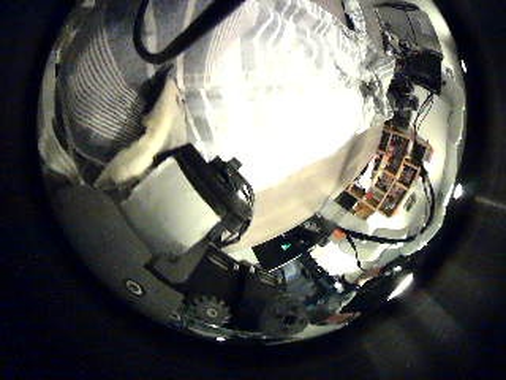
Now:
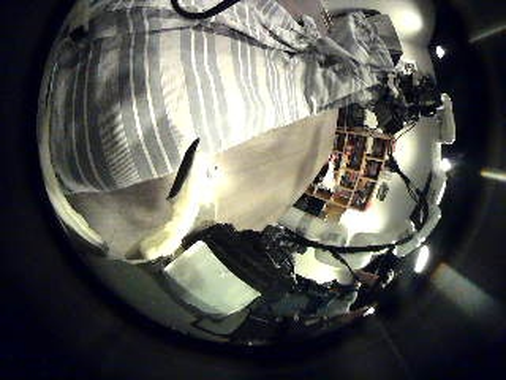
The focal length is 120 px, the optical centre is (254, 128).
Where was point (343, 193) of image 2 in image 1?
[376, 195]
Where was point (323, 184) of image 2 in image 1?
[359, 182]
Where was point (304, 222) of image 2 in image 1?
[338, 215]
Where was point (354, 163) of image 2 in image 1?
[393, 166]
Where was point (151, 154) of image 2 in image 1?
moved
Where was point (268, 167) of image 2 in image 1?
[329, 173]
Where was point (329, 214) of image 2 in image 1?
[358, 213]
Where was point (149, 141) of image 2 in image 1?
moved
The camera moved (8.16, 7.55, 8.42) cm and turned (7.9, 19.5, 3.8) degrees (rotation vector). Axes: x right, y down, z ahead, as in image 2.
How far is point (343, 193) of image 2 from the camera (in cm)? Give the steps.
Match in image 1: (376, 195)
Lens distortion: too large to triangulate
Estimated depth: about 194.7 cm
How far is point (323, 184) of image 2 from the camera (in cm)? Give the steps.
Match in image 1: (359, 182)
Lens distortion: too large to triangulate
Estimated depth: about 140.4 cm
